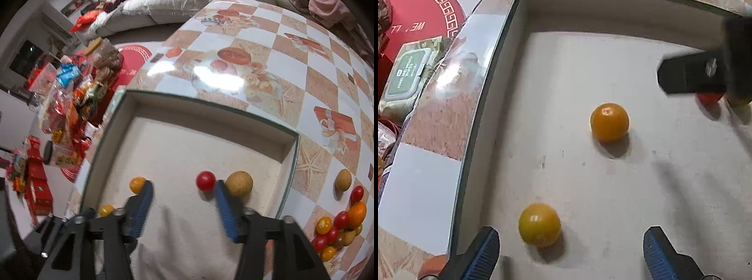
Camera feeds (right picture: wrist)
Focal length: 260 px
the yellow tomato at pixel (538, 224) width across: 0.021 m
